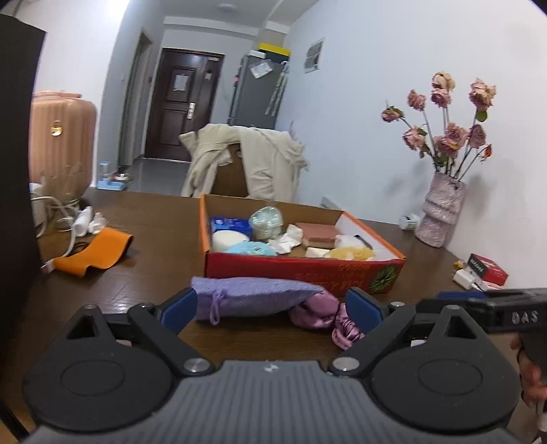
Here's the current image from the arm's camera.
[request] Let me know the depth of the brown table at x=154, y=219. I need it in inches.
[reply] Roughly 19.0 in from the viewpoint.
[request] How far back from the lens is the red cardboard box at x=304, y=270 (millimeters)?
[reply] Depth: 330 mm.
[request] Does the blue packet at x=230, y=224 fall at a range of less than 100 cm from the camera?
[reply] yes
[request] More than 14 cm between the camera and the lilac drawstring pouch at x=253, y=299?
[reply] yes
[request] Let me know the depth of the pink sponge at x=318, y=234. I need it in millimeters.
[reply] The pink sponge at x=318, y=234 sits about 510 mm away.
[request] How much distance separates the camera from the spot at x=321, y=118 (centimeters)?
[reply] The camera is 181.2 cm from the spot at x=321, y=118.
